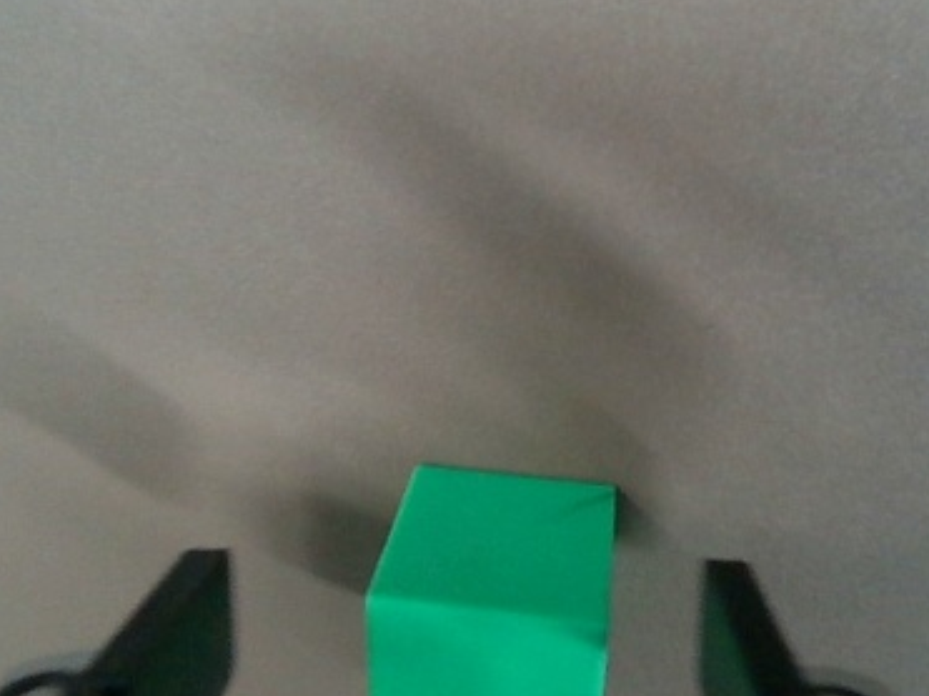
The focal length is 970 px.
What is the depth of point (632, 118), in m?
0.130
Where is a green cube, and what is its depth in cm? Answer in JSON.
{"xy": [494, 579], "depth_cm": 13.1}
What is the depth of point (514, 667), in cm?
12.7
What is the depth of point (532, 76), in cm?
13.0
